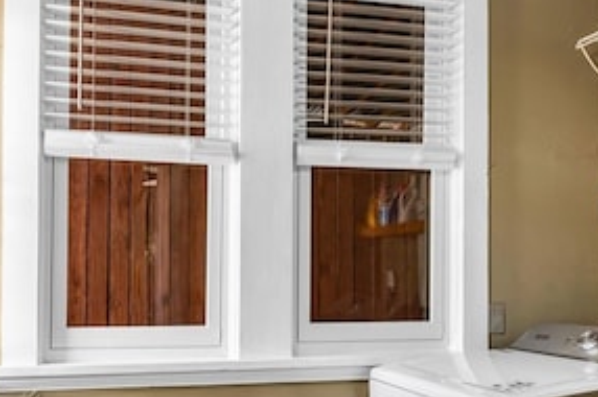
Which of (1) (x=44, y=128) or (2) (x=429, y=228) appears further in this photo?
(2) (x=429, y=228)

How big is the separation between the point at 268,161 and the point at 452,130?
69 cm

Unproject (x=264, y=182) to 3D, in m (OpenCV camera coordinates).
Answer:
(-0.11, -0.05, 2.22)

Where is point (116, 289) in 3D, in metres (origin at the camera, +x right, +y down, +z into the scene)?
(-0.57, 0.28, 2.10)

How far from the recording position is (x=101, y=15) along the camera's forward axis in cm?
214

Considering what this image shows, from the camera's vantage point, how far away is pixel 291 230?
7.36ft

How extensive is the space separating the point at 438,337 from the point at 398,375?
1.52 ft

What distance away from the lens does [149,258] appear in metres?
2.15

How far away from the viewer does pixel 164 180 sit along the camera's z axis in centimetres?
218

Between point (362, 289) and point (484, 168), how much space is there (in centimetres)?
59

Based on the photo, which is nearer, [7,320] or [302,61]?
[7,320]

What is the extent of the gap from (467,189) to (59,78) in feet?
4.56

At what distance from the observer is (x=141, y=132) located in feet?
7.04

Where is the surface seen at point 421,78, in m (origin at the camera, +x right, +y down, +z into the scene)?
(0.41, -0.41, 2.50)

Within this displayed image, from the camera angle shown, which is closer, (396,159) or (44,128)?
(44,128)

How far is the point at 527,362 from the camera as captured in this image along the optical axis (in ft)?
6.96

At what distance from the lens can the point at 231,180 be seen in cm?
222

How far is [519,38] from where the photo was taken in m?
2.62

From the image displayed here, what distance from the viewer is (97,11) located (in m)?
2.13

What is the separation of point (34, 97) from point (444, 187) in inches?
54.8

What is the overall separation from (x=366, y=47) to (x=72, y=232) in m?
1.18
